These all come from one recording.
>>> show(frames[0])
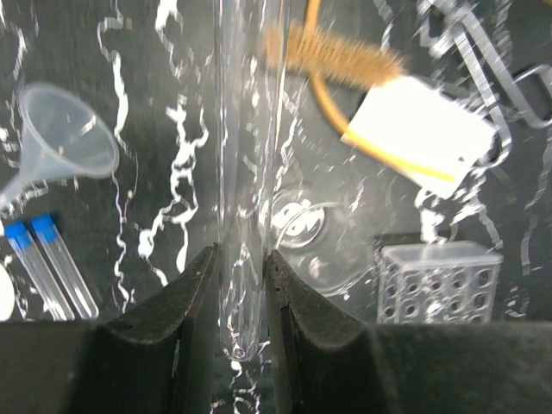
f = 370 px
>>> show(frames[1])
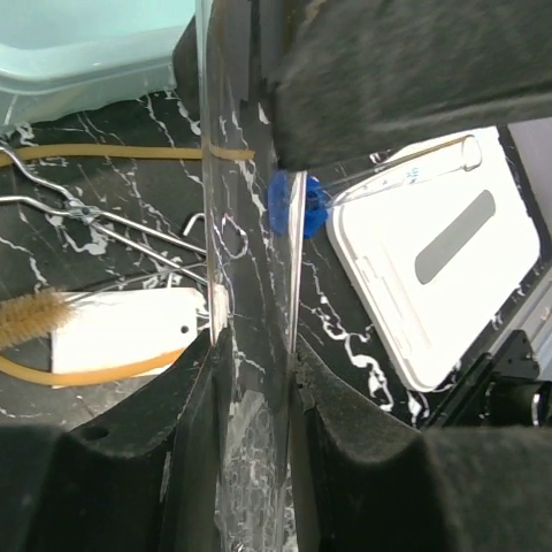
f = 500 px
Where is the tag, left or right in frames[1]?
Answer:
Left
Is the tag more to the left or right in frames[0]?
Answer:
Right
